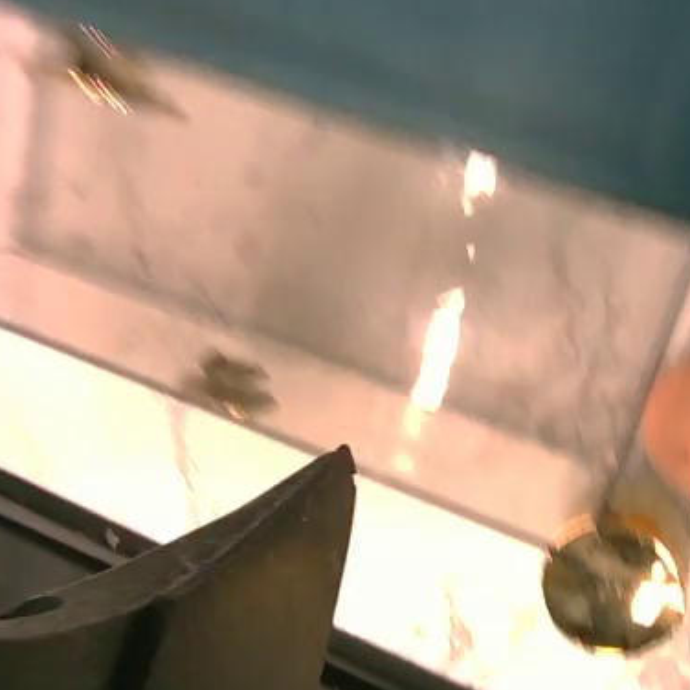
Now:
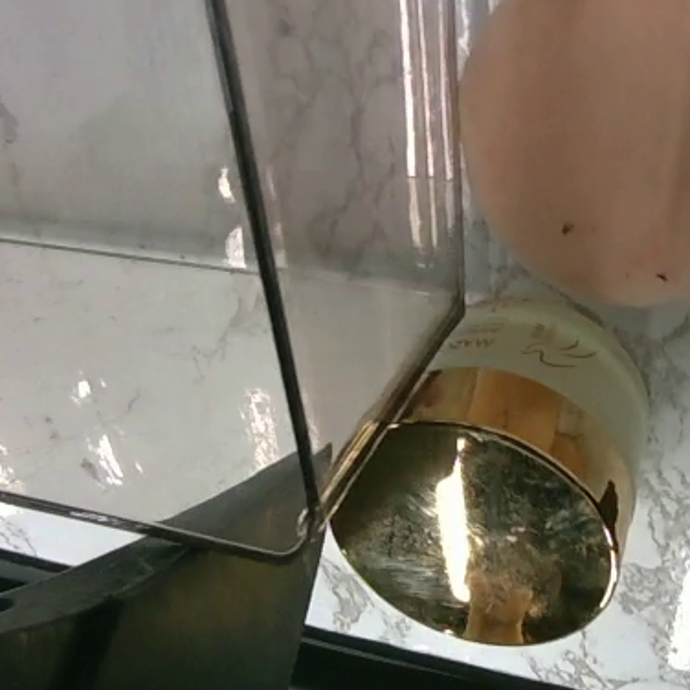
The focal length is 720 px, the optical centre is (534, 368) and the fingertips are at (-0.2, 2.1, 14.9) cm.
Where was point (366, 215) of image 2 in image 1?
[574, 425]
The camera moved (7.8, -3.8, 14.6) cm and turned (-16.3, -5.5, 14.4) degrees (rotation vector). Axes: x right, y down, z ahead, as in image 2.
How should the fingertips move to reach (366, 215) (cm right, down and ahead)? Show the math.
Same point in image 1: (574, 425)
Lens distortion: small
Without the rotation = (574, 425) rotated by (16.3, 5.5, -14.4) degrees = (632, 198)
Shift in x = 632 - 366 = 266 px
Pixels from centre = 632 - 534 = 98 px
Depth = (focal length · move right - pixels from centre · move ahead) / shift = (720 · 7.8 - 98 · 14.6) / 266 = (5616 - 1430.8) / 266 = 4185.2 / 266 = 15.7 cm
Right of the camera = (x - centre x) · depth / focal length = (366 - 534) · 15.7 / 720 = -3.7 cm
Down from the camera = (y - centre y) · depth / focal length = (215 - 368) · 15.7 / 720 = -3.3 cm
From the fingertips = (right, down, depth) - fingertips = (-3.7, -3.3, 15.7) - (-0.2, 2.1, 14.9) = (-3.5, -5.4, 0.8) cm
If I closed now, would that point be between the fingertips? no
